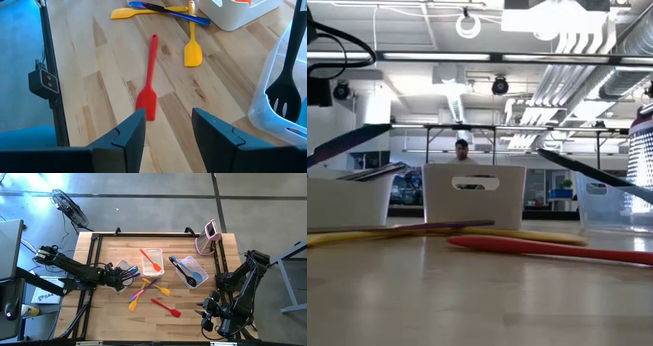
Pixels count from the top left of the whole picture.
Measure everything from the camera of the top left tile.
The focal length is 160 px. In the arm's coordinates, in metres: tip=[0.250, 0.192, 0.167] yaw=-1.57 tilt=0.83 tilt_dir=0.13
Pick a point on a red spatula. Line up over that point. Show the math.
Red spatula: pixel (149, 82)
Going straight down, the gripper lands at: (177, 143)
Error right in the picture ≈ -0.051 m
Error up in the picture ≈ 0.120 m
Picture right, in the arm's axes = (cos(yaw), sin(yaw)) = (cos(-1.57), sin(-1.57)) = (0.001, -1.000)
Picture up, in the arm's axes = (-sin(yaw), cos(yaw)) = (1.000, 0.001)
Move = error right × picture right + error up × picture up = -0.051 × (0.001, -1.000) + 0.120 × (1.000, 0.001) = (0.120, 0.051) m
New position = tip + move = (0.250, 0.192) + (0.120, 0.051) = (0.370, 0.243) m
Distance to move = √(0.120² + 0.051²) = 0.130 m
Lined up to begin with (within 0.02 m)? 0.130 ≥ 0.02, so no
